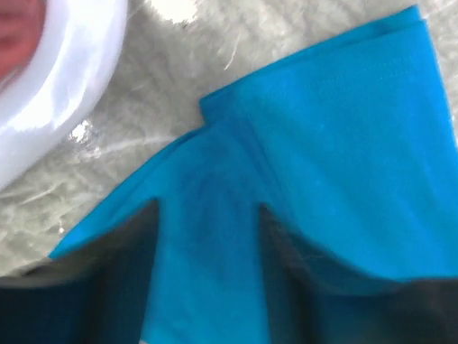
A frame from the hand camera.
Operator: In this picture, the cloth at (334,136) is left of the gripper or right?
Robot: right
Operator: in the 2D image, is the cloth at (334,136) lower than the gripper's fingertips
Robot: no
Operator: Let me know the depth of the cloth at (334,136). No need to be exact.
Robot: 19 cm
